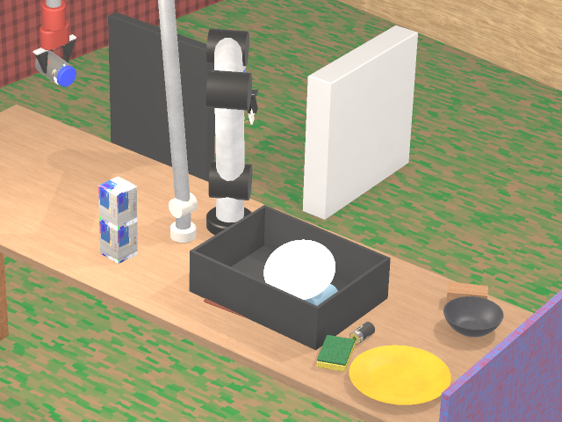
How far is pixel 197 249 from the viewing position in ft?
14.883

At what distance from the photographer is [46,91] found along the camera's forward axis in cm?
722.9

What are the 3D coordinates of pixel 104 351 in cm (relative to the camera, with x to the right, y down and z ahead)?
(-55.4, 43.8, 570.1)

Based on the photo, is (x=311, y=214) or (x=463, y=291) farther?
(x=311, y=214)

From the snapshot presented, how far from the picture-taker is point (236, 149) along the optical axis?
468.2cm

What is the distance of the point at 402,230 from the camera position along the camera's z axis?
20.938 ft

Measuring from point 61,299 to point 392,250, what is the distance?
115.4 centimetres

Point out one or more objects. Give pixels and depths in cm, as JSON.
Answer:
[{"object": "sponge", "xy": [335, 352], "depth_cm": 433.1}, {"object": "bowl", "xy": [472, 316], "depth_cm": 451.1}]

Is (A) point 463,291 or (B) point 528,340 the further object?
(A) point 463,291

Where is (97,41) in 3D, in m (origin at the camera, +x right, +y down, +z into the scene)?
(-0.760, -0.702, 7.559)

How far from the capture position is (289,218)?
4683 mm

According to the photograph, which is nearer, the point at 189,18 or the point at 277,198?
the point at 277,198

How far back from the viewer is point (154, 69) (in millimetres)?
5717

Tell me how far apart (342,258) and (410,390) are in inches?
19.72

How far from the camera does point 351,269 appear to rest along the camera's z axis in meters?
4.614

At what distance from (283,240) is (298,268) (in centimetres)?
24.0

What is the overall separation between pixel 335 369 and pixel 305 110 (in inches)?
116.03

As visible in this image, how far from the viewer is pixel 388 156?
21.832 ft
